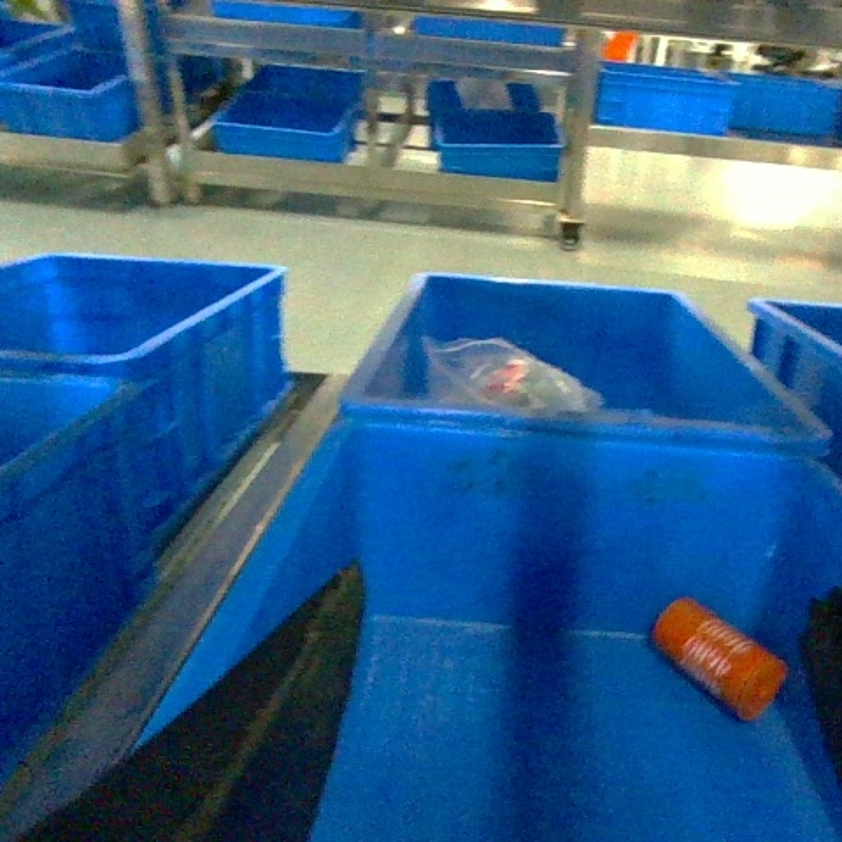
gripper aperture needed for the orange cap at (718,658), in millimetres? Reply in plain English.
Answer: The breadth of the orange cap at (718,658) is about 43 mm.
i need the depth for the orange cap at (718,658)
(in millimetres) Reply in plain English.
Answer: Along the camera's viewing axis, the orange cap at (718,658) is 461 mm out.
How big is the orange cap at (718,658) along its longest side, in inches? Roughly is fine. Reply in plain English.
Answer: The object referred to as the orange cap at (718,658) is roughly 4 in long.
